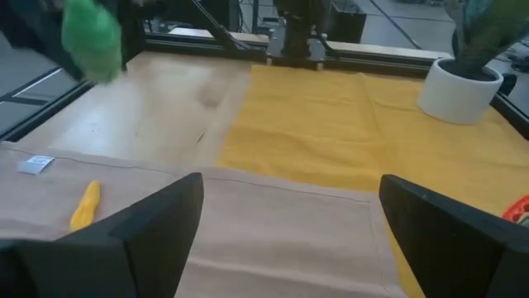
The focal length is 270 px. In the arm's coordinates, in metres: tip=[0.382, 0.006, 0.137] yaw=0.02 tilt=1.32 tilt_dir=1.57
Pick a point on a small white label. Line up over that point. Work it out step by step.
Small white label: at (33, 164)
Spot straight below the gripper: below the picture
Error right in the picture ~ -0.271 m
Error up in the picture ~ 0.163 m
Picture right, in the arm's axes = (cos(yaw), sin(yaw)) = (cos(0.02), sin(0.02)) = (1.000, 0.020)
Picture up, in the arm's axes = (-sin(yaw), cos(yaw)) = (-0.020, 1.000)
Move = error right * picture right + error up * picture up = -0.271 * (1.000, 0.020) + 0.163 * (-0.020, 1.000) = (-0.274, 0.158) m
Target = tip + move = (0.382, 0.006) + (-0.274, 0.158) = (0.108, 0.164) m
Length of the move = sqrt((-0.274)**2 + 0.158**2) = 0.316 m
Lined up already (within 0.02 m)? 0.316 >= 0.02, so no
